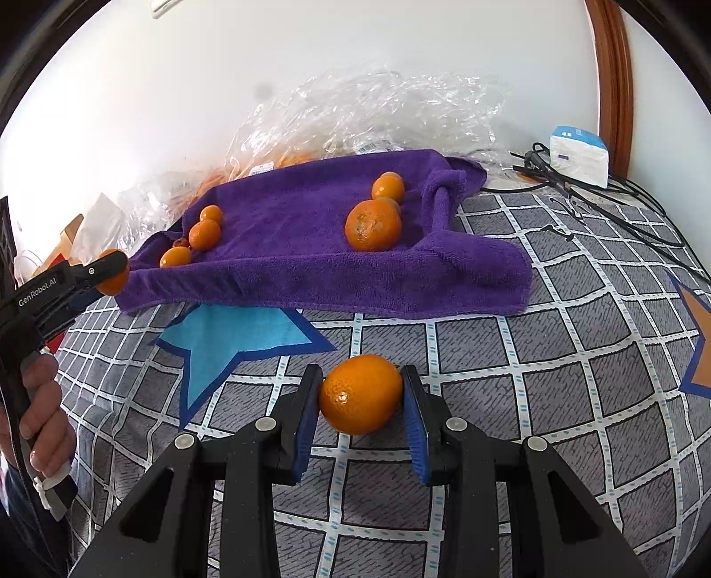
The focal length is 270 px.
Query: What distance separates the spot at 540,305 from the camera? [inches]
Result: Roughly 6 in.
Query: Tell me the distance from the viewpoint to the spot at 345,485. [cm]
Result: The depth is 10 cm.
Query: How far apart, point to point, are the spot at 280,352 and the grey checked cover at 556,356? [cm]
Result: My estimate is 16 cm.
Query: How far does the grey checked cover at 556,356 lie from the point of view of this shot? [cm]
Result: About 12 cm from the camera.
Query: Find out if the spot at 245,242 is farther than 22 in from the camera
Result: No
